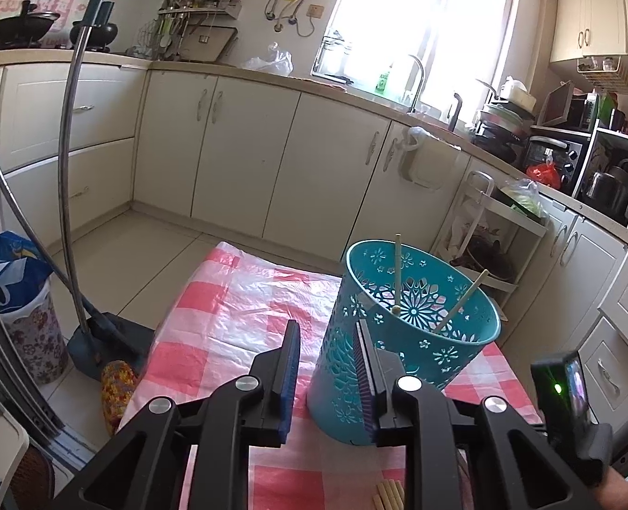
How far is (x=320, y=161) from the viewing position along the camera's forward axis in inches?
44.29

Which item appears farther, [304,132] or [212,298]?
[304,132]

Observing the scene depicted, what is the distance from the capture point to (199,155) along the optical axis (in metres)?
1.156

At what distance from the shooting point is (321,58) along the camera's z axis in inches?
56.34

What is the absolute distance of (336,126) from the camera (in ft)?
3.467

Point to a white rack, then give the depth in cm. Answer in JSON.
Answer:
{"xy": [489, 233], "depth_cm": 110.4}

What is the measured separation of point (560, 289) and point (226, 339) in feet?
3.624

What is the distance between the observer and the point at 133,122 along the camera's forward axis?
1.055 meters

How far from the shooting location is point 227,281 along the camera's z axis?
38.3cm

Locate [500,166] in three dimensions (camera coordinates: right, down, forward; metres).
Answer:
(0.807, -0.389, 1.020)

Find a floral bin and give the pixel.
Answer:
(26, 326)

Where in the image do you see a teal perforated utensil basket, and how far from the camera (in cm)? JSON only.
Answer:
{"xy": [400, 340], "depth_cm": 15.6}

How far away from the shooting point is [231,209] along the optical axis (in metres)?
1.261

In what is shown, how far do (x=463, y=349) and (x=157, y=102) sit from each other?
1.431m

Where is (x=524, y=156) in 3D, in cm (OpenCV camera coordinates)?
(124.4, -58.9, 130.4)

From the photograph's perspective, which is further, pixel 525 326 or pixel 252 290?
pixel 525 326

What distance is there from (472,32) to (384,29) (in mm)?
603

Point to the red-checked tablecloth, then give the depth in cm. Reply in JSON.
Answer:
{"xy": [241, 312], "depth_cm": 34.2}

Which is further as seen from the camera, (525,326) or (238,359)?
(525,326)

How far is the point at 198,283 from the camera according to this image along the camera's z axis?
0.359 metres

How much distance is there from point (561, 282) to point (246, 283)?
1.074m
